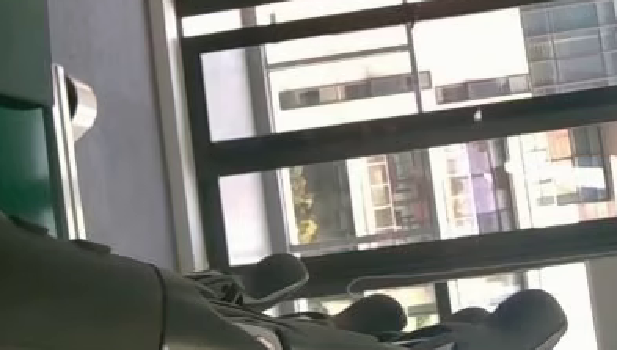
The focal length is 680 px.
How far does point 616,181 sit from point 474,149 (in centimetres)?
60.4

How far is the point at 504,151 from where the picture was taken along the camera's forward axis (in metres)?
2.85

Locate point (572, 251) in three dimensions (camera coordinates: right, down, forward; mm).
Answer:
(1101, 321, 2734)

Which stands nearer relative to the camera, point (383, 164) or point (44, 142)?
point (44, 142)

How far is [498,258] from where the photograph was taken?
9.253 ft

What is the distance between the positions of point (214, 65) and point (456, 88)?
1140 mm

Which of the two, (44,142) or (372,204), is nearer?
(44,142)

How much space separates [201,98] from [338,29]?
717 mm

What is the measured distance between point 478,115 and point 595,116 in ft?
1.63

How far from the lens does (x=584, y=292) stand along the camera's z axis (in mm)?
2737

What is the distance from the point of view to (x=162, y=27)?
3067 mm

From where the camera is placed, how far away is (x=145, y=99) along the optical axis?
9.607ft

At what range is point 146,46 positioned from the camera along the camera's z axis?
9.903 ft

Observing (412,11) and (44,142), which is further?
(412,11)

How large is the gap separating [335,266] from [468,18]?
1255 millimetres

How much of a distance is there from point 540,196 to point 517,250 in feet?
0.81

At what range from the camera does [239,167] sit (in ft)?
10.31

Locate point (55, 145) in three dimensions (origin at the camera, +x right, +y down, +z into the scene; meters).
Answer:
(-0.296, -0.037, 0.836)

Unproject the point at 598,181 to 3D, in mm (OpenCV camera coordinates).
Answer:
(1225, 27, 2736)

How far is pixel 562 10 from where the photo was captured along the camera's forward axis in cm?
281.8

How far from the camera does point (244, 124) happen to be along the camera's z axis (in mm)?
3180
